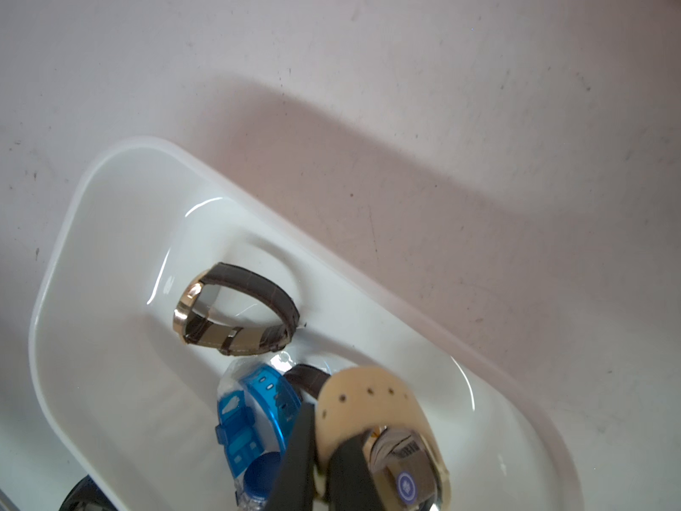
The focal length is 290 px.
In this picture, how far from the camera is the surface at (638,339)?
Answer:
The estimated depth of the surface at (638,339) from the camera is 138 mm.
Estimate the distance between the camera and the surface at (555,271).
Answer:
The distance between the lens and the surface at (555,271) is 145 mm.
Tell me the distance from the viewpoint to the surface at (350,200).
Answer:
The distance from the camera to the surface at (350,200) is 167 mm.
Which object has the greater depth, the surface at (202,360) or the surface at (4,444)?
Answer:
Between the surface at (202,360) and the surface at (4,444), the object deeper in the scene is the surface at (4,444).
